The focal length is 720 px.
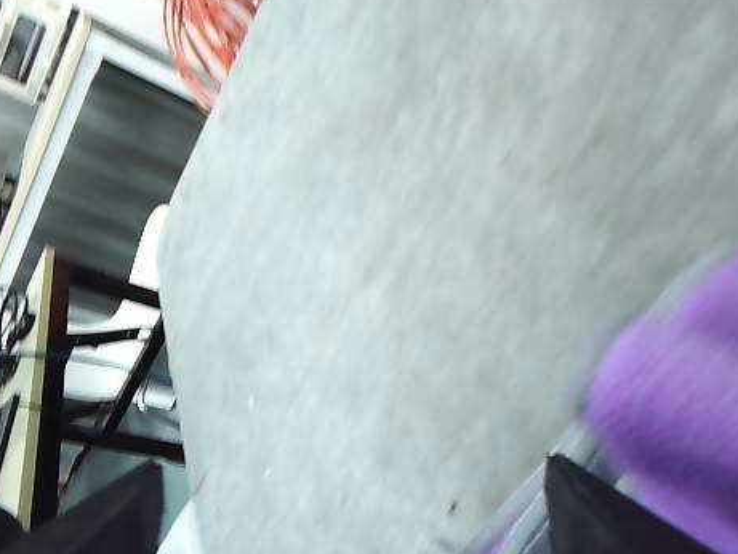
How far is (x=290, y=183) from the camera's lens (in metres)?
0.419

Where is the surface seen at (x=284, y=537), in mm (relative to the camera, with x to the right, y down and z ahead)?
(-36, 110, 302)

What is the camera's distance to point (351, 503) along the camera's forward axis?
0.269 m

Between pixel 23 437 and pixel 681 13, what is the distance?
0.919 meters

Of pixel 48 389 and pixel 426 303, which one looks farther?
pixel 48 389

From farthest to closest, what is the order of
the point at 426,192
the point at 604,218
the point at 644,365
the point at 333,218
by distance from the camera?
the point at 333,218
the point at 426,192
the point at 604,218
the point at 644,365

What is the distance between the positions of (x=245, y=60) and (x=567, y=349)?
1.462 feet

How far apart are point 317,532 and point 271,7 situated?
0.417 meters

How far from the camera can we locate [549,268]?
22.2 centimetres

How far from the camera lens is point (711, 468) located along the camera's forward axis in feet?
0.384

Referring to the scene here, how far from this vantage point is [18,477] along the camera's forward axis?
85.5 centimetres

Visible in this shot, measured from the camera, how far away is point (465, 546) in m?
0.213

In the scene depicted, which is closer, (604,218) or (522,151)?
(604,218)

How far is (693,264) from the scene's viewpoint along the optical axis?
180 mm

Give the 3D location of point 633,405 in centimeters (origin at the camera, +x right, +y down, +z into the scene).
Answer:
(4.5, 2.2, 12.5)

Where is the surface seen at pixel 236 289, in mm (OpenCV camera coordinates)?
(-81, 7, 440)

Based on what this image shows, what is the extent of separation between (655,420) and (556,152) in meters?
0.131

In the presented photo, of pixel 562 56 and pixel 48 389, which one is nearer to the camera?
pixel 562 56

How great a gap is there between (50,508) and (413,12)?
73.7cm

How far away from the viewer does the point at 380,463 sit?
262 mm

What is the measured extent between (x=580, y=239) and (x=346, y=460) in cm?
12.7

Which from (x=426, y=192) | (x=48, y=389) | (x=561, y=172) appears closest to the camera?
(x=561, y=172)

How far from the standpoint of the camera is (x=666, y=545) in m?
0.092
